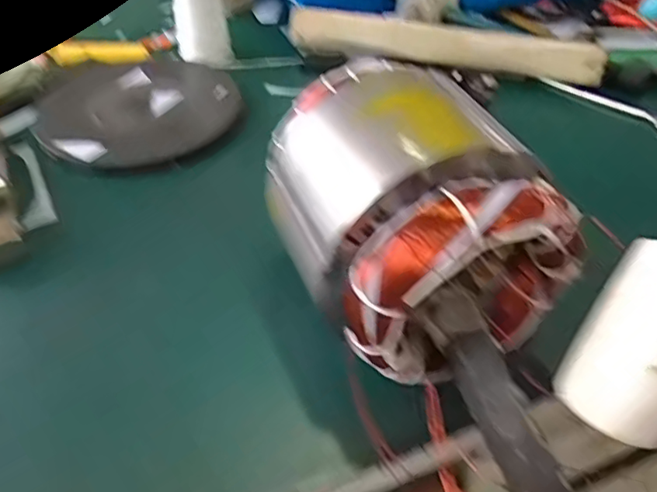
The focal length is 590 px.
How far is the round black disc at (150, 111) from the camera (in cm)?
59.5
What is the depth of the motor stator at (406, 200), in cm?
35.4
